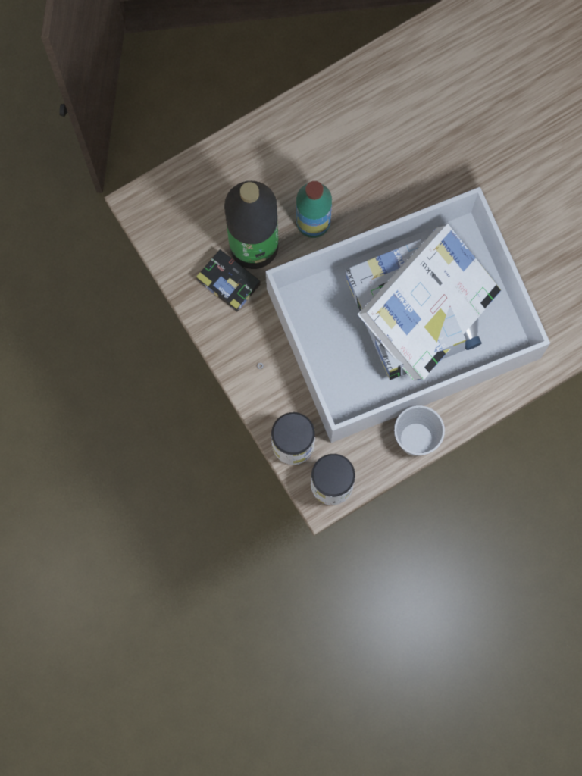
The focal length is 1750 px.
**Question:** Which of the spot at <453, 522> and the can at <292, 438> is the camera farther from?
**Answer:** The spot at <453, 522>.

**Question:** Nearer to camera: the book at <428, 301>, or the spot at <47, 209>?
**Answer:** The book at <428, 301>.

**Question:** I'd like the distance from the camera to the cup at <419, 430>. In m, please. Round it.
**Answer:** 3.1 m.

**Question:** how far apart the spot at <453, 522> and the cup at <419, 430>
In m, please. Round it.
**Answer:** 0.8 m.

